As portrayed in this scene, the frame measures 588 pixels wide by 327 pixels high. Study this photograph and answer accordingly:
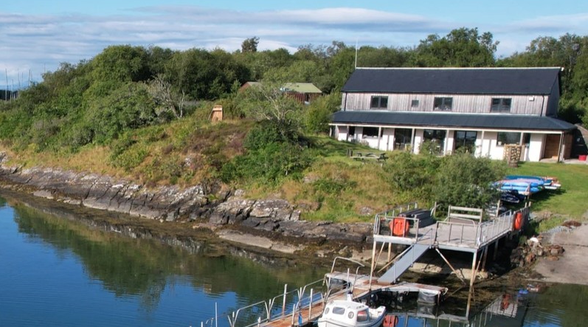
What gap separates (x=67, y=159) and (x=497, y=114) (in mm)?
40384

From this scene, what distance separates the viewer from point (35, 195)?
57.4 meters

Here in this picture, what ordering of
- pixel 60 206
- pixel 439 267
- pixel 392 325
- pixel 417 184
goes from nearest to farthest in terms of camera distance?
pixel 392 325 → pixel 439 267 → pixel 417 184 → pixel 60 206

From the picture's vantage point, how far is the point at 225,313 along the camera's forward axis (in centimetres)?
2965

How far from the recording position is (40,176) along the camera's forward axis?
61276mm

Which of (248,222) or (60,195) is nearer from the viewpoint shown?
(248,222)

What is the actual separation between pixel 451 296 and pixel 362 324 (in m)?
8.56

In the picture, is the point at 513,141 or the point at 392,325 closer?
the point at 392,325

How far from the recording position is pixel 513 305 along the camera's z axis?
32768mm

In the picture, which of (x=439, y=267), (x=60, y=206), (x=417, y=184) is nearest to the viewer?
(x=439, y=267)

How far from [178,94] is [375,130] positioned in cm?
2464

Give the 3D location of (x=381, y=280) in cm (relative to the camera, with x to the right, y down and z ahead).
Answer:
(446, 603, 3375)

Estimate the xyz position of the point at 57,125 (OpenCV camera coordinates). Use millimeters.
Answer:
(-25725, -4211, 68428)

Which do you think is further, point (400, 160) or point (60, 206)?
point (60, 206)

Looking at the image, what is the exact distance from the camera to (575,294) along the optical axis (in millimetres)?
34240

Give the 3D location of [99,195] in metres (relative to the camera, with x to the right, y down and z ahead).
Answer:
(-16.60, 2.68, 53.79)

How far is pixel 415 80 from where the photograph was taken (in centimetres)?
6400

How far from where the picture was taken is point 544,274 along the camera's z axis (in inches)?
1435

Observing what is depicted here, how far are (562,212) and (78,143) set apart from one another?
4366cm

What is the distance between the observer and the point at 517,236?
40.4 m

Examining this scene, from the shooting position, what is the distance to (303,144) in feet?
176

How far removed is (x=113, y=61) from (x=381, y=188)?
1803 inches

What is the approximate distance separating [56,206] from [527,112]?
41475mm
